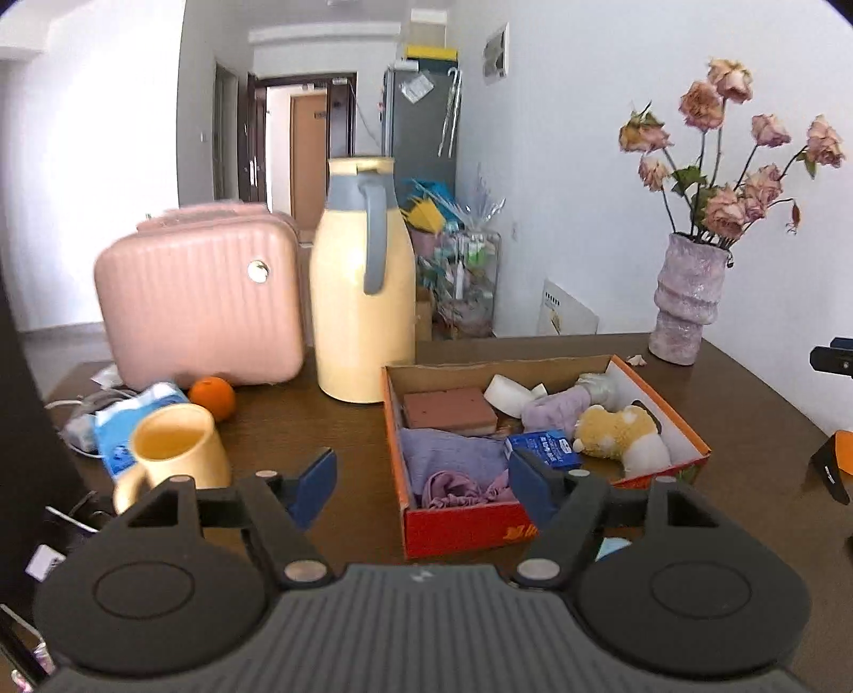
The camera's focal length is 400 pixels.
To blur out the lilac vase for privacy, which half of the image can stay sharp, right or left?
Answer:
Left.
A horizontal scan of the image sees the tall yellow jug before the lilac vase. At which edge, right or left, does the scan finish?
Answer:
Right.
